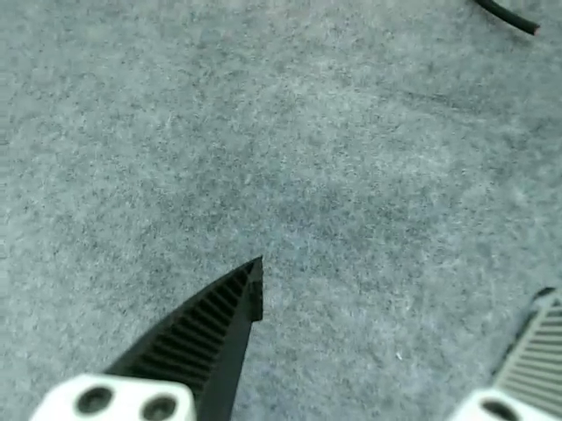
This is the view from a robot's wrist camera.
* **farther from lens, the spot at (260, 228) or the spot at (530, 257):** spot at (260, 228)
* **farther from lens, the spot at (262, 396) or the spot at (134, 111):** spot at (134, 111)
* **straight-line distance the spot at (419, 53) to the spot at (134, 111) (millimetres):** 162
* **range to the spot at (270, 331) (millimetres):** 180
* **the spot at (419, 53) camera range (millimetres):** 194
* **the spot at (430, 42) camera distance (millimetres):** 193
